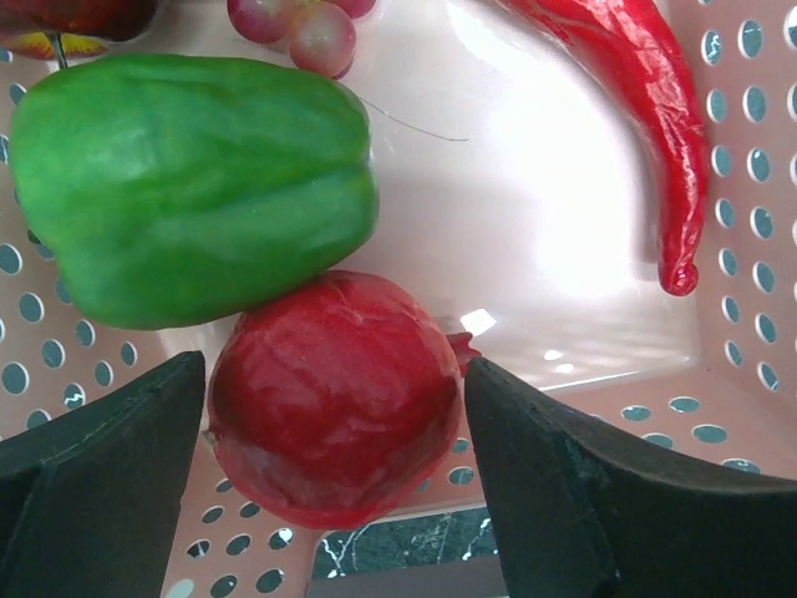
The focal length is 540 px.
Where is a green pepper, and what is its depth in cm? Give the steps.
Location: (189, 181)
Edge pixels: (20, 206), (370, 165)
Apparent size = √((370 - 20)² + (206 - 165)²) = 352 px
Actual size ≈ 8.4 cm
Distance from the camera = focal length · actual size / apparent size = 540 · 8.4 / 352 = 12.9 cm
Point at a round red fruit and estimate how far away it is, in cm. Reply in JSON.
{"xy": [339, 393], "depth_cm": 12.0}
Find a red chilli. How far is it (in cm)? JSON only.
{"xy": [631, 100], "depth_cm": 14.8}
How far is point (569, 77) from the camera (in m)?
0.16
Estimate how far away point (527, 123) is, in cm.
16.7
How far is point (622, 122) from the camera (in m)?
0.16
